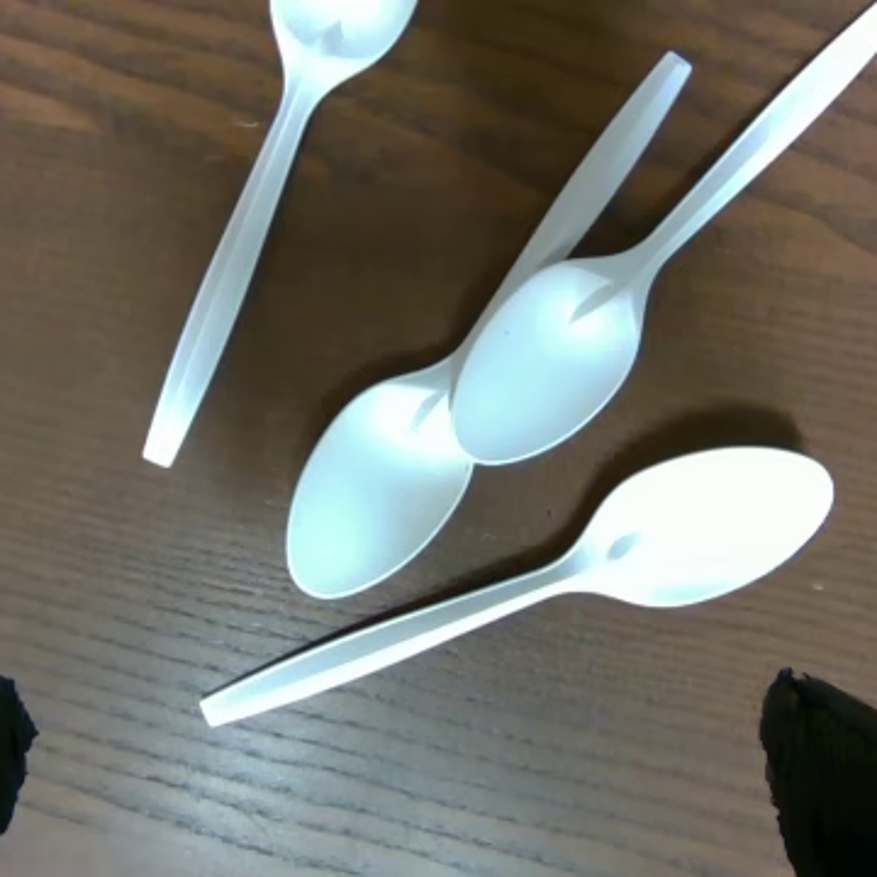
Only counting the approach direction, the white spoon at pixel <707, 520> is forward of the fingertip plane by 4 in.
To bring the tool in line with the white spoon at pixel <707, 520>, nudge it right.
